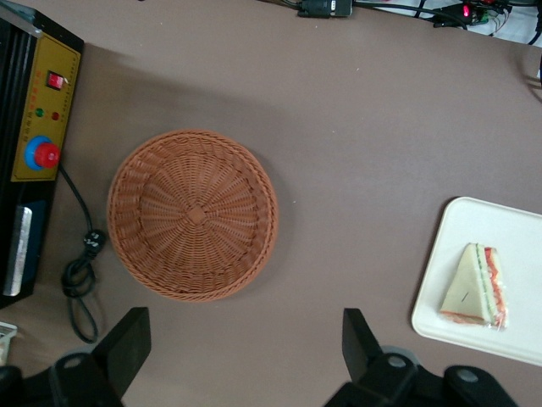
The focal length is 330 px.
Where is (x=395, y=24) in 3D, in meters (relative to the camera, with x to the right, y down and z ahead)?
(0.209, -0.312, 0.555)

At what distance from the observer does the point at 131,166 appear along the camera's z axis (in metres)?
0.553

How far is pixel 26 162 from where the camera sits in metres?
0.516

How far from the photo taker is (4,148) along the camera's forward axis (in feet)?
1.575

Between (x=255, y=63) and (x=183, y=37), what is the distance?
0.135 metres

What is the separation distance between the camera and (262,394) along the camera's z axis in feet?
2.097

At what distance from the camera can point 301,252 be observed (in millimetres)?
606

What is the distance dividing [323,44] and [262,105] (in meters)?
0.146

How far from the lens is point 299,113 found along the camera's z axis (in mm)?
579

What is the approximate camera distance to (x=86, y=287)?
631 mm

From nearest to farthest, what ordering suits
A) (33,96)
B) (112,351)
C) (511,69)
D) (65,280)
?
(112,351)
(33,96)
(511,69)
(65,280)

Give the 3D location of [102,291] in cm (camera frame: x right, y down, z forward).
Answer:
(-32.9, 16.1, 63.2)

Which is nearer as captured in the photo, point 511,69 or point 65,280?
point 511,69

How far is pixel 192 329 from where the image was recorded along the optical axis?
2.072ft

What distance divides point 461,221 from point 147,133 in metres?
0.586

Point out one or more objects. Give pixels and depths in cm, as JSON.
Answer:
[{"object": "reddish-brown wicker basket", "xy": [193, 214], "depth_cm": 58.9}, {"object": "red button", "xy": [42, 154], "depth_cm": 52.6}, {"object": "cream tray", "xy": [525, 340], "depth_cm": 60.2}, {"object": "sandwich", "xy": [474, 287], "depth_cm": 54.4}]

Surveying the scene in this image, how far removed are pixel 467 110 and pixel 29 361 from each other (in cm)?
95.8

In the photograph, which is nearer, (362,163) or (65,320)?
(362,163)
